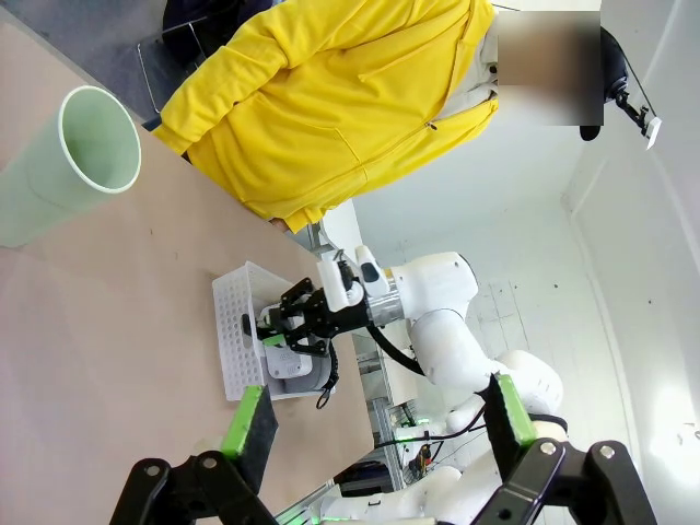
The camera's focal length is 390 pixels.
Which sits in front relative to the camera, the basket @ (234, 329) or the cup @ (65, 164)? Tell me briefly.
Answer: The cup, I think.
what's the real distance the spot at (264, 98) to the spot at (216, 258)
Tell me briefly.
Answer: The distance is about 306 millimetres.
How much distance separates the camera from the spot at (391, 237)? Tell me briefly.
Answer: It's 4001 millimetres away.
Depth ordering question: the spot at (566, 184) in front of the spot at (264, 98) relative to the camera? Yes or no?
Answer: No
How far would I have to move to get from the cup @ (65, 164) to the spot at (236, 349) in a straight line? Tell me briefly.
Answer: Estimated: 406 millimetres.
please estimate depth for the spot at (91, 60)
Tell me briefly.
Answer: Maybe 1454 millimetres.
